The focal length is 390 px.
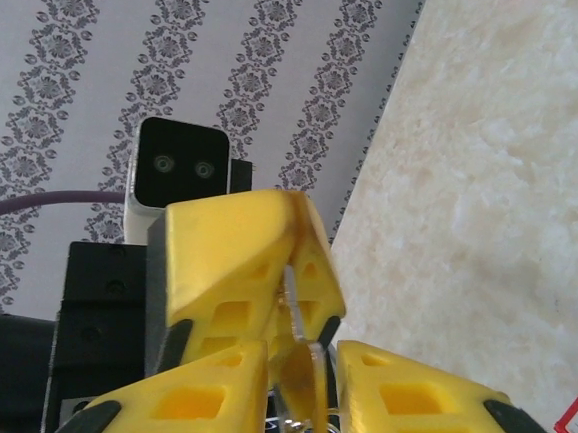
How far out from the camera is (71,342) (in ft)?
0.432

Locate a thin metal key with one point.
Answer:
(305,372)

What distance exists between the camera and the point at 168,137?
7.02 inches

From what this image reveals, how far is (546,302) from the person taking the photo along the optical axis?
294 mm

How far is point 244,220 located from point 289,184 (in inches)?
23.78

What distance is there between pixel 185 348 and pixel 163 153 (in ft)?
0.342

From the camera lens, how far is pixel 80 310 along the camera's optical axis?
137mm

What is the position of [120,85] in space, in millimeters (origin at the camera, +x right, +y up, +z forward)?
(-252, 196, 590)

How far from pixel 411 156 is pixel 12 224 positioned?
586 millimetres

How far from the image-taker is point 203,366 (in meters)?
0.077

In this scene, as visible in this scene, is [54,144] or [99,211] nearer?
[54,144]

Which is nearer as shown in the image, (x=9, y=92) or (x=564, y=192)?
(x=564, y=192)

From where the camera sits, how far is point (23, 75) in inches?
21.77

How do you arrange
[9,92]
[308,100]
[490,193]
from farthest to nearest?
[308,100] > [9,92] > [490,193]

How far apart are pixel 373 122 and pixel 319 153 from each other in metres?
0.118

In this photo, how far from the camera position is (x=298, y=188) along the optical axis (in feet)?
2.305

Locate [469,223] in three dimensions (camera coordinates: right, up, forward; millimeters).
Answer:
(181, -7, 388)

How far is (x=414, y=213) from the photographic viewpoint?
47.6cm
